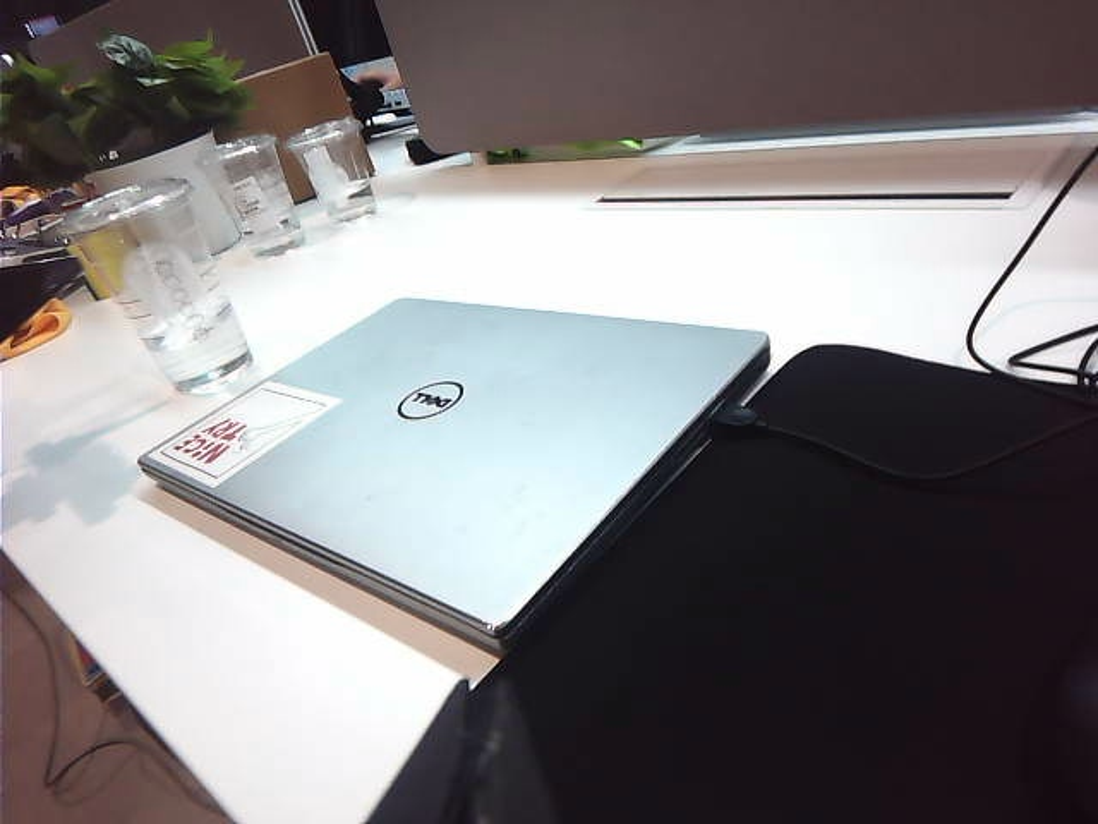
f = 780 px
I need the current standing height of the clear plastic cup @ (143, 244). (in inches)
5.7 in
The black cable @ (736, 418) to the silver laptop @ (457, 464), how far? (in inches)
5.4 in
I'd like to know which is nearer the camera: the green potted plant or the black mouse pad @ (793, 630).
the black mouse pad
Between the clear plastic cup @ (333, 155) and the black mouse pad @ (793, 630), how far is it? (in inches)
32.6 in
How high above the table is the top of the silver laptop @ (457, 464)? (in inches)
0.8 in
